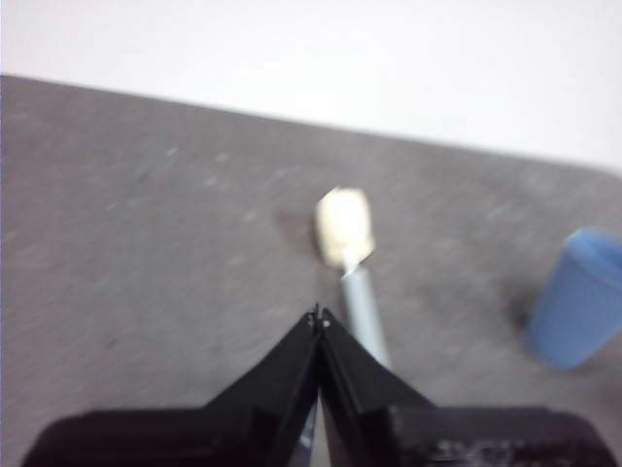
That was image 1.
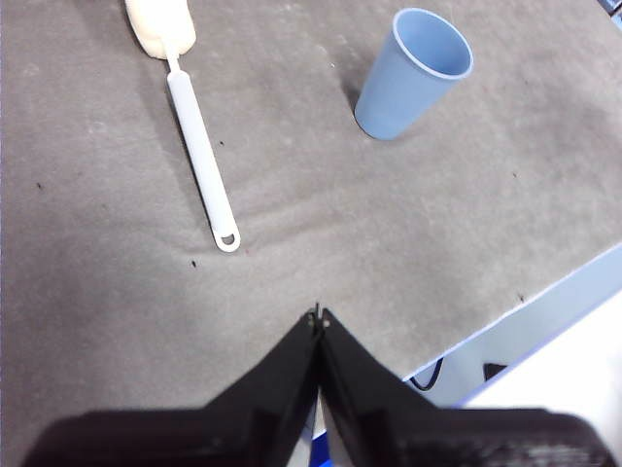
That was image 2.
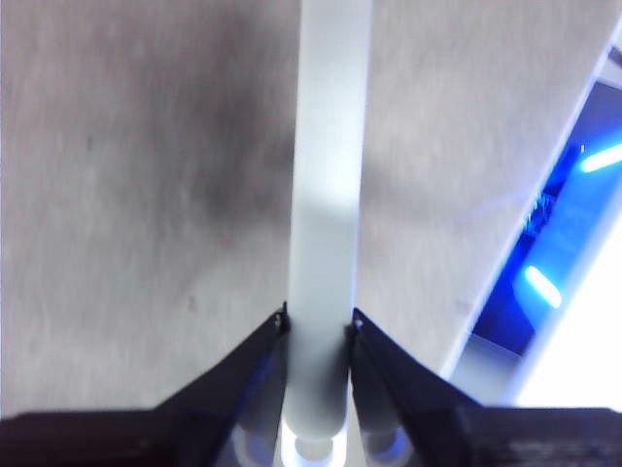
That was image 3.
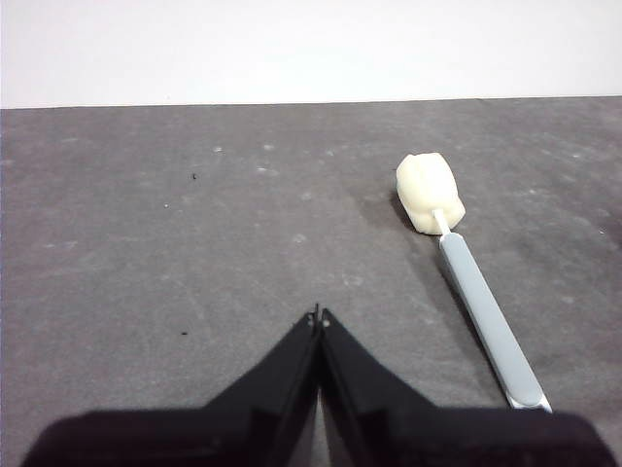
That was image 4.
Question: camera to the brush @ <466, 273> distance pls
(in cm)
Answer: I'd say 32.5 centimetres.

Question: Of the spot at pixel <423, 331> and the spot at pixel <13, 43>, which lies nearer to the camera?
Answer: Closer: the spot at pixel <423, 331>

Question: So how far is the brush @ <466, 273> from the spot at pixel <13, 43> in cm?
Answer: About 68.7 centimetres.

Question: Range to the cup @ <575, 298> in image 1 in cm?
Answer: 38.7 centimetres, roughly.

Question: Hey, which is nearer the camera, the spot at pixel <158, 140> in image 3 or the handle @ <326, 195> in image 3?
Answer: Looks like the handle @ <326, 195> in image 3.

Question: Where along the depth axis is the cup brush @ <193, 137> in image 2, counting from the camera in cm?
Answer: It's roughly 36.9 centimetres from the lens.

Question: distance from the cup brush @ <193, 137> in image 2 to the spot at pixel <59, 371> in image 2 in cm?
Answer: 19.9 centimetres

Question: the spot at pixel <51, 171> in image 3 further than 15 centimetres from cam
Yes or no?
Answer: yes

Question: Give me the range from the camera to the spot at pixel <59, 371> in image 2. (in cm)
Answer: The spot at pixel <59, 371> in image 2 sits about 27.7 centimetres away.

